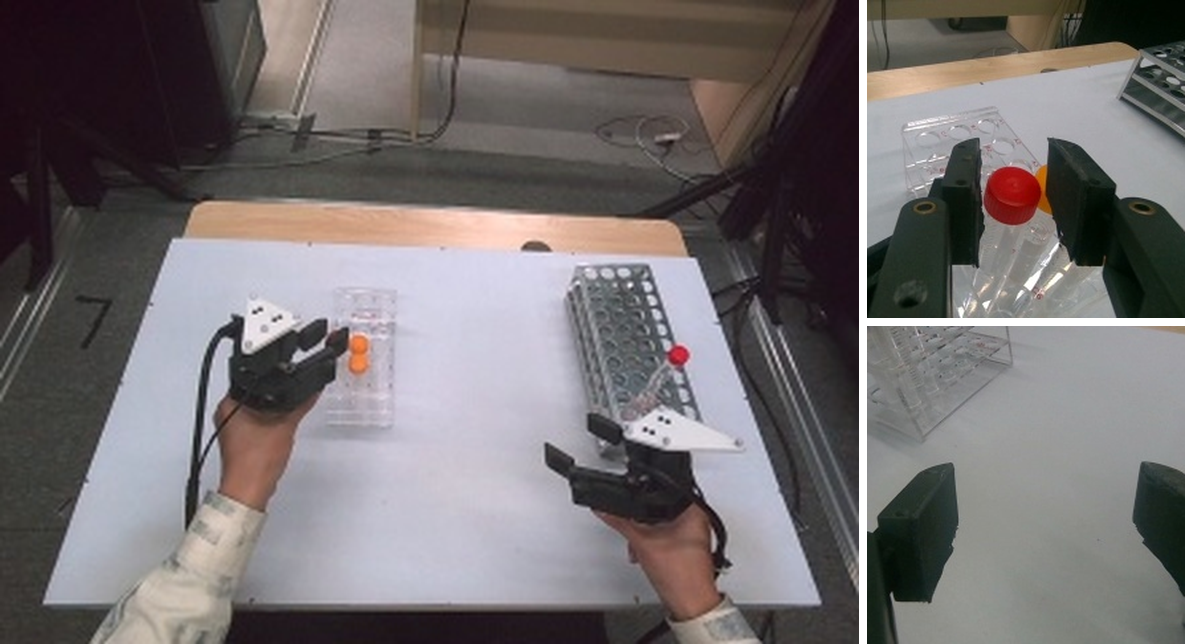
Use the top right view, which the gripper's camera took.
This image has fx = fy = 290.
**Question:** Find the true width of the red-capped tube @ column 1012, row 195. Answer in cm. Answer in JSON.
**Answer:** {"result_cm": 1.7}

**Question:** Depth reading at the red-capped tube @ column 1012, row 195 in cm? Answer in JSON.
**Answer:** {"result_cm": 9.0}

